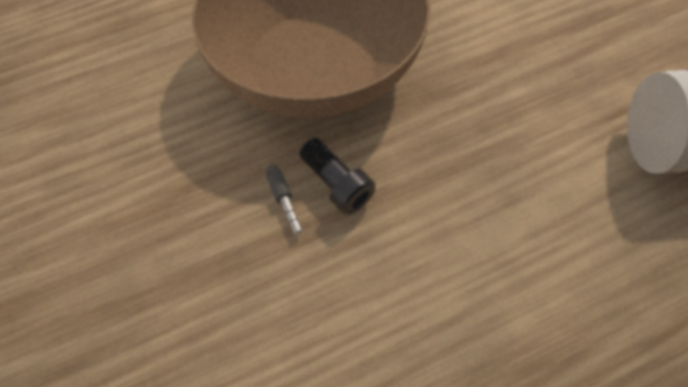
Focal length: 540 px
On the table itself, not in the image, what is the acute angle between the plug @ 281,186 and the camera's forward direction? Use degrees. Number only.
24

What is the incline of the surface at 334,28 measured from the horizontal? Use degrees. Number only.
0

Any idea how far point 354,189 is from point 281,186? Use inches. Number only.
2

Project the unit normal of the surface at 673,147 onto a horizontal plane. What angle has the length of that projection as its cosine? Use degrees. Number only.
0

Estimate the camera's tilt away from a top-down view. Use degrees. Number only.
30

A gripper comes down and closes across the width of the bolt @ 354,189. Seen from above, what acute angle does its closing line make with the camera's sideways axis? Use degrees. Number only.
41

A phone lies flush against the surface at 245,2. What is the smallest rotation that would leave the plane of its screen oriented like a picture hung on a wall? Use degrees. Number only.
39

